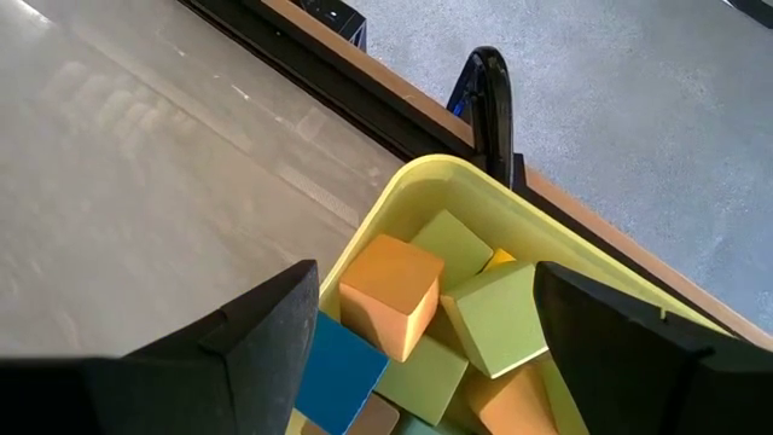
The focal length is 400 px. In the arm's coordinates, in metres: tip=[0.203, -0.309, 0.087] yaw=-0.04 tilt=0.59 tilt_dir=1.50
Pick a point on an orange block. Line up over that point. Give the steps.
Orange block: pixel (389, 294)
Spot straight below the gripper: (413, 290)
Error right in the picture ≈ -0.009 m
Error up in the picture ≈ -0.001 m
Picture right, in the arm's axes = (cos(yaw), sin(yaw)) = (cos(-0.04), sin(-0.04)) = (0.999, -0.040)
Picture up, in the arm's axes = (-sin(yaw), cos(yaw)) = (0.040, 0.999)
Move = error right * picture right + error up * picture up = -0.009 * (0.999, -0.040) + (-0.001) * (0.040, 0.999) = (-0.009, -0.001) m
Goal = tip + move = (0.203, -0.309) + (-0.009, -0.001) = (0.194, -0.310) m
Length of the move = sqrt((-0.009)^2 + (-0.001)^2) = 0.009 m
Lined up already (within 0.02 m)? 0.009 < 0.02, so yes
